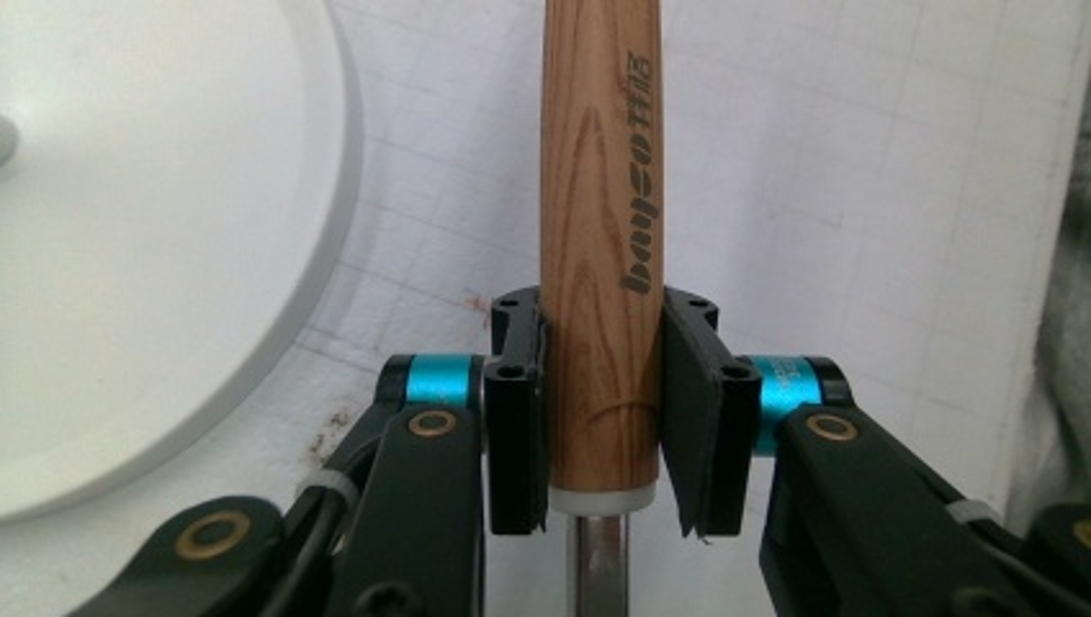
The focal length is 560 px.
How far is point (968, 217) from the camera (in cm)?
16.0
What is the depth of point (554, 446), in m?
0.09
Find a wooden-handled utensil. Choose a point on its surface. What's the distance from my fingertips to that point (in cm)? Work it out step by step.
Where the fingertips would meet: at (593, 345), depth ≈ 11.4 cm
Wooden-handled utensil: at (598, 242), depth ≈ 8.8 cm
Forward = object depth − fingertip depth = 8.8 − 11.4 = -2.6 cm
Right of the fingertips ≈ -0.1 cm
Down from the fingertips ≈ -1.8 cm
Distance = √(forward² + right² + down²) = √((-2.6)² + (-0.1)² + (-1.8)²) = 3.2 cm
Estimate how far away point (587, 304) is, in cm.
8.8
